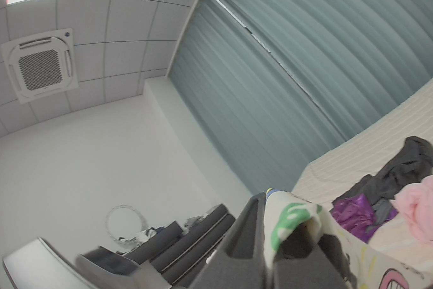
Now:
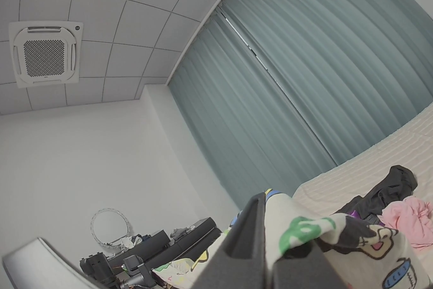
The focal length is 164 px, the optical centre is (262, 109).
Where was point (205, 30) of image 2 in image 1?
[197, 15]
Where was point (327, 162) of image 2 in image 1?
[335, 138]
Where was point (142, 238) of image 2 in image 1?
[156, 231]
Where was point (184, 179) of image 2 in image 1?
[193, 168]
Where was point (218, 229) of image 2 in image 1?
[231, 215]
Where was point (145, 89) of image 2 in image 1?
[146, 84]
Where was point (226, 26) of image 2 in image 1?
[217, 7]
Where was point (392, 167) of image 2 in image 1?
[407, 139]
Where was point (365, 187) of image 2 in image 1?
[377, 164]
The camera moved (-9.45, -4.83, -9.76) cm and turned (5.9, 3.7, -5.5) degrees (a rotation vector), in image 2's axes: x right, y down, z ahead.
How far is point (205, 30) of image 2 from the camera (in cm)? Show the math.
Same point in image 1: (197, 15)
Lens distortion: too large to triangulate
Estimated depth ≈ 225.7 cm
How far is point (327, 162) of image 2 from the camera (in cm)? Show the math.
Same point in image 1: (335, 138)
Lens distortion: small
Corrected for the turn = (335, 138) rotated by (-5.9, -3.7, 5.5) degrees = (320, 161)
Disparity in x = 320 - 327 = -7 px, too small to triangulate
Estimated depth ≈ 161.3 cm
